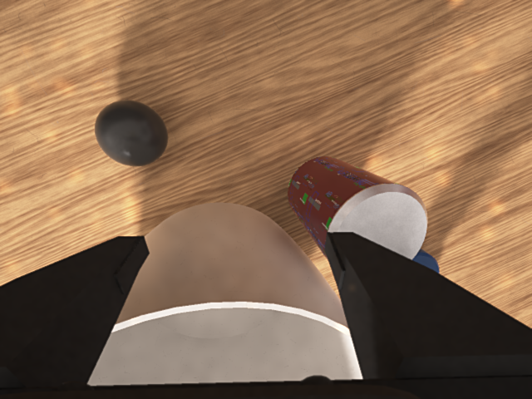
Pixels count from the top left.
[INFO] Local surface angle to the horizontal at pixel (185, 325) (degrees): 0°
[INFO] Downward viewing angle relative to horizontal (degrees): 68°
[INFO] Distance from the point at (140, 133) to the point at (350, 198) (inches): 6 in
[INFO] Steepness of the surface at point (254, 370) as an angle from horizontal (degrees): 84°
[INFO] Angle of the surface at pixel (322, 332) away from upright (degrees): 5°
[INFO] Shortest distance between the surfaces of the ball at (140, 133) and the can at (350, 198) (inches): 5 in
